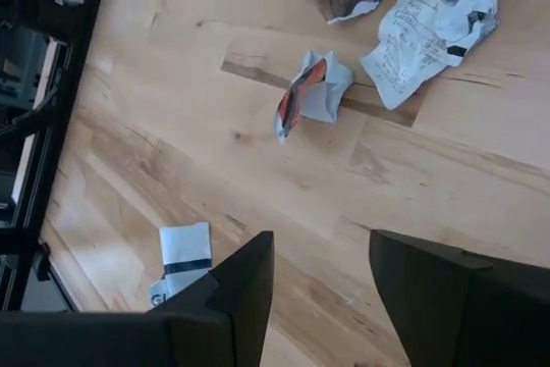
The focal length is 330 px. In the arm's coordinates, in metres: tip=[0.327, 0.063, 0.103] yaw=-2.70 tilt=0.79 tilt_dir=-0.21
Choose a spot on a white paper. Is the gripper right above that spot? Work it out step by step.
White paper: at (426, 25)
Going straight down, the gripper lands at: (424, 230)
Offset right in the picture ≈ 0.007 m
Offset up in the picture ≈ 0.123 m
Picture right, in the arm's axes = (cos(yaw), sin(yaw)) = (cos(-2.70), sin(-2.70)) = (-0.904, -0.427)
Picture up, in the arm's axes = (-sin(yaw), cos(yaw)) = (0.427, -0.904)
Move = offset right · picture right + offset up · picture up = 0.007 · (-0.904, -0.427) + 0.123 · (0.427, -0.904) = (0.046, -0.114) m
Goal = tip + move = (0.327, 0.063) + (0.046, -0.114) = (0.373, -0.051) m
Length of the move = √(0.046² + (-0.114)²) = 0.123 m
Lined up (within 0.02 m)? 0.123 ≥ 0.02, so no
